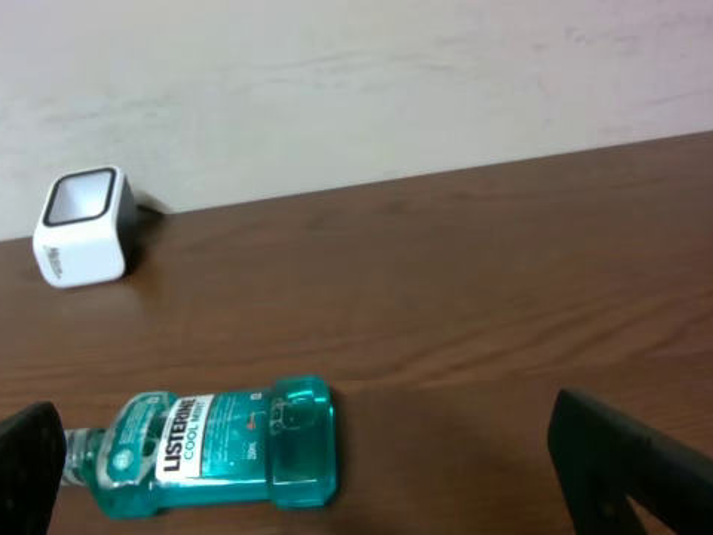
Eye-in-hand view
Say someone nudges the teal plastic mouthwash bottle near (235, 446) straight away from the middle of the picture. Would it slide right or left? left
Measuring each object's horizontal distance from the right edge of the image, which is farther, the white cube-shaped scanner or the teal plastic mouthwash bottle near (235, 446)? the white cube-shaped scanner
If the two objects were actually the same size, which would look smaller in the image, the teal plastic mouthwash bottle near (235, 446) or the white cube-shaped scanner? the white cube-shaped scanner
Judging sizes from this photo as if everything were the same distance away, would you underestimate or overestimate the size of the white cube-shaped scanner relative to the teal plastic mouthwash bottle near (235, 446)? underestimate
